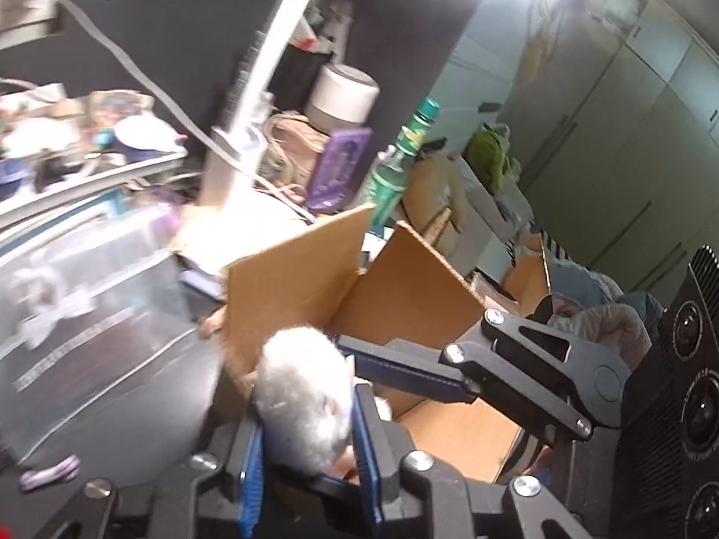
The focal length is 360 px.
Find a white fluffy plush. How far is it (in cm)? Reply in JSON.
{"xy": [303, 391], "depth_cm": 9.7}
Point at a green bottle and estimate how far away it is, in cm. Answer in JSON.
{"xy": [385, 185], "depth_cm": 42.8}
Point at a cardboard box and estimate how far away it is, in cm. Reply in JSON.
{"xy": [306, 280], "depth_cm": 27.0}
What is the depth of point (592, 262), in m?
2.077
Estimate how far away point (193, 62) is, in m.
0.385
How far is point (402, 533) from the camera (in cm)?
7.0
